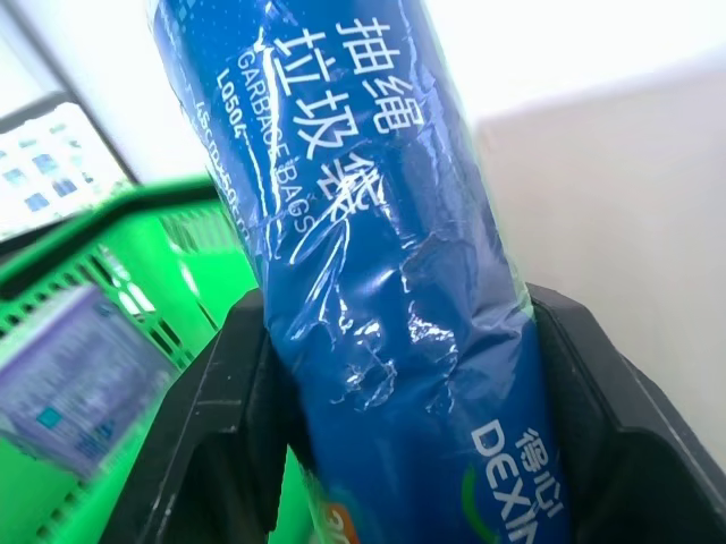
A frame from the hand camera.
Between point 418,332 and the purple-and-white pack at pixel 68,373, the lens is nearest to point 418,332.
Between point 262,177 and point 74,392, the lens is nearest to point 262,177.
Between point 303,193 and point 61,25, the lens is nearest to point 303,193.
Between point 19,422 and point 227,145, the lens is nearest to point 227,145.
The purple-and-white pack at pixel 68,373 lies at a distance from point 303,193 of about 31.7cm.
